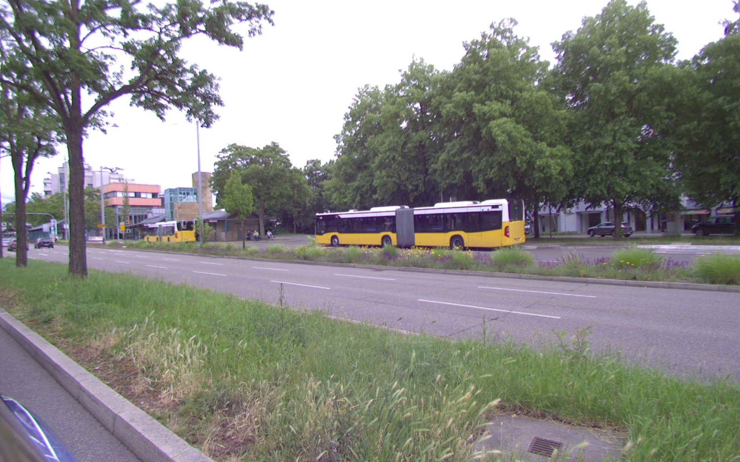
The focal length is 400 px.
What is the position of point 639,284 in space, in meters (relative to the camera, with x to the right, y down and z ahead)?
(7.55, 1.46, 11.48)

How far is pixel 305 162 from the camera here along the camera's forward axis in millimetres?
76696

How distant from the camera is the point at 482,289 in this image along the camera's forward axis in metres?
11.0

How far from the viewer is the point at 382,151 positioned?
3159 cm

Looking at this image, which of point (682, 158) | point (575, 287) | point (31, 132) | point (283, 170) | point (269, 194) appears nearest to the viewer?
point (575, 287)

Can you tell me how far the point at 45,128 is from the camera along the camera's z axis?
15224 millimetres

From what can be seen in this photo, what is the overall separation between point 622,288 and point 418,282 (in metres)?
5.48

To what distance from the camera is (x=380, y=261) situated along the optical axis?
1826 centimetres

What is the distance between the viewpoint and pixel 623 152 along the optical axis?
82.0 feet

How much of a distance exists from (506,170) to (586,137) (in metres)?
5.89

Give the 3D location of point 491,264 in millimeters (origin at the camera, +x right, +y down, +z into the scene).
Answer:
(4920, 1309, 16424)

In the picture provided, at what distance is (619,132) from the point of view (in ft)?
82.6

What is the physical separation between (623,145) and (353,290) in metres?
22.3

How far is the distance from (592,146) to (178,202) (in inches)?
2446

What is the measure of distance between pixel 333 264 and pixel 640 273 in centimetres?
1265

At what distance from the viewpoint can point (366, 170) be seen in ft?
133

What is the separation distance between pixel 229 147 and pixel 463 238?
38.8 m

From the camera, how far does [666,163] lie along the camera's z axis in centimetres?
2648

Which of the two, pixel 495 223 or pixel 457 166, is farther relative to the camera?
pixel 457 166

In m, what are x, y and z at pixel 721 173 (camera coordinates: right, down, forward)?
(22.20, -3.53, 26.08)

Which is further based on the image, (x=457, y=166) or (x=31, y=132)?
(x=457, y=166)

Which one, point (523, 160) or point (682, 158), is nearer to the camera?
point (523, 160)

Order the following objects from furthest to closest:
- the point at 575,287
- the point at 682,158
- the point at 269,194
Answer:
the point at 269,194
the point at 682,158
the point at 575,287
